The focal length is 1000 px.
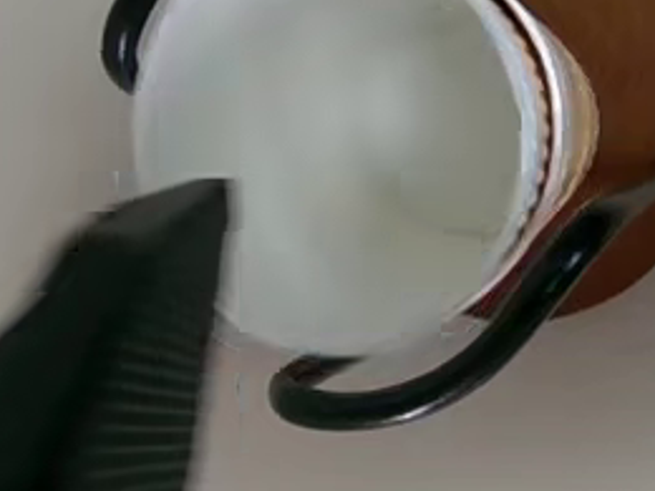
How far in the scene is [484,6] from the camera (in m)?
0.161

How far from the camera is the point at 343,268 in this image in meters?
0.204

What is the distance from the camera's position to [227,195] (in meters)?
0.105

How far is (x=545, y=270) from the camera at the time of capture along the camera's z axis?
0.161 metres

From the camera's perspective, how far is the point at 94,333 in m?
0.072

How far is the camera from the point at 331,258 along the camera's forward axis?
206 millimetres

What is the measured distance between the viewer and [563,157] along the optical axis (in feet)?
0.599

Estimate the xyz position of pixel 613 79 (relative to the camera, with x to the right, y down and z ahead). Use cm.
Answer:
(7.4, -4.3, 25.1)

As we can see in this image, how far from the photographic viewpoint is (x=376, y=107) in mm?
249

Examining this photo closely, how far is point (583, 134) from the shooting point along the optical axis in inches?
8.44
